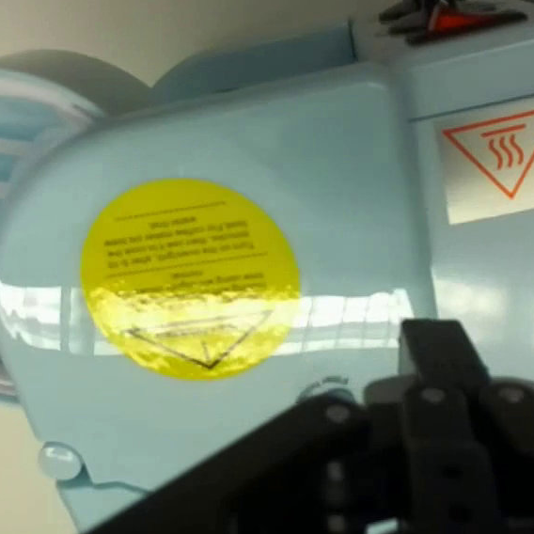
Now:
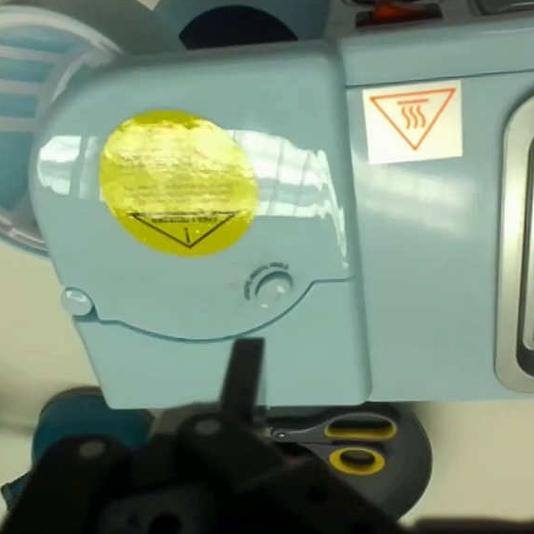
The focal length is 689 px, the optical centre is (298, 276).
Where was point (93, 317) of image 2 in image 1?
[84, 480]
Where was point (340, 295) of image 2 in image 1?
hidden
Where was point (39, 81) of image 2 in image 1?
[0, 179]
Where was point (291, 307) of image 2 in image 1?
hidden
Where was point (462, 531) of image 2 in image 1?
on the gripper
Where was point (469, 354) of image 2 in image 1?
out of view
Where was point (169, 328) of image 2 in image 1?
hidden
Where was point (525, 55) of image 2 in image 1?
out of view
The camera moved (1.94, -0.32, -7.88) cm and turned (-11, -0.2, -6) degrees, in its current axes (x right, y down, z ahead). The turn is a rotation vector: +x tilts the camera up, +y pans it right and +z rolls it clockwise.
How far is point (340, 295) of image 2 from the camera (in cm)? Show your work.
In image 1: hidden, so can't triangulate
Estimated depth ≈ 30.6 cm
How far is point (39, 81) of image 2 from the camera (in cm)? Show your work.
In image 1: (0, 179)
Lens distortion: small
Corrected for the turn = (0, 179) rotated by (11, 0.2, 6) degrees = (7, 6)
Parallax in y = 6 - 81 = -75 px
Pixels from centre = 6 - 276 = -270 px
Depth = (focal length × move down - pixels from centre × move ahead) / parallax = (689 × (-0.32) - (-270) × (-7.88)) / (-75) = (-220.48 - 2127.6) / (-75) = -2348.08 / (-75) = 31.3 cm
